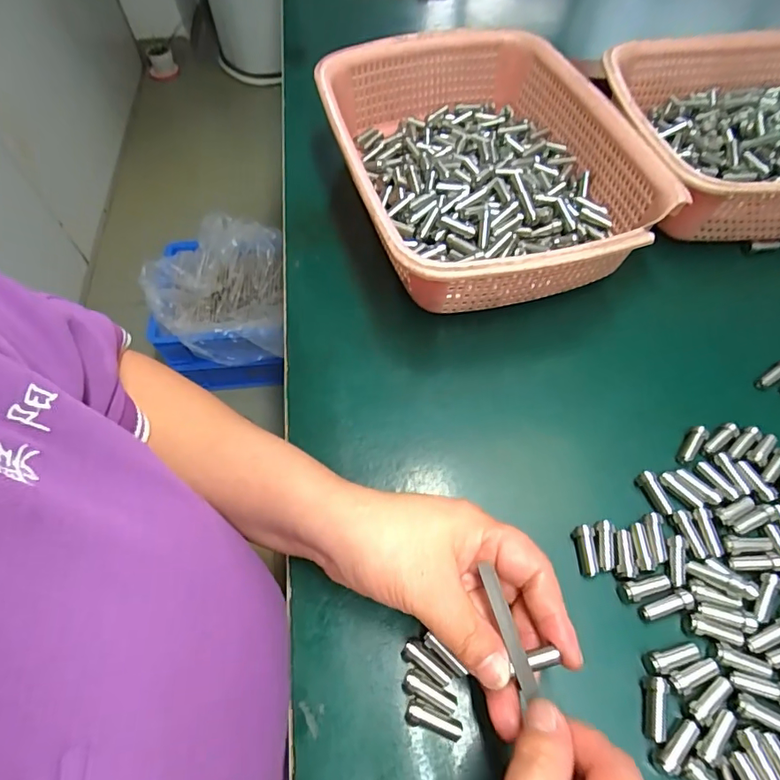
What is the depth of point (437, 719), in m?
0.232
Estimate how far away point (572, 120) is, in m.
0.369
